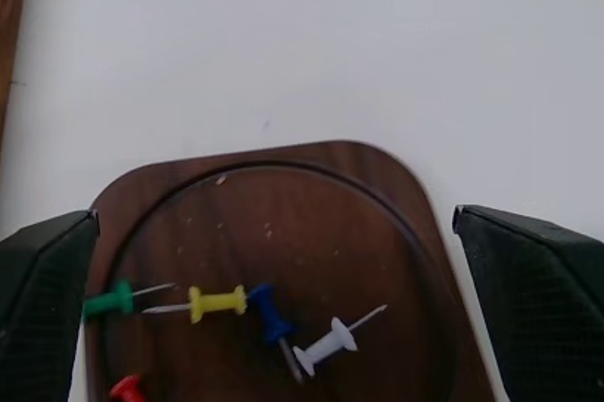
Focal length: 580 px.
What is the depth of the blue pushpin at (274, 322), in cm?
13.0
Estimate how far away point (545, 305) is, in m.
0.078
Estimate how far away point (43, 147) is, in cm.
16.2
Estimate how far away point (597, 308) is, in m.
0.067
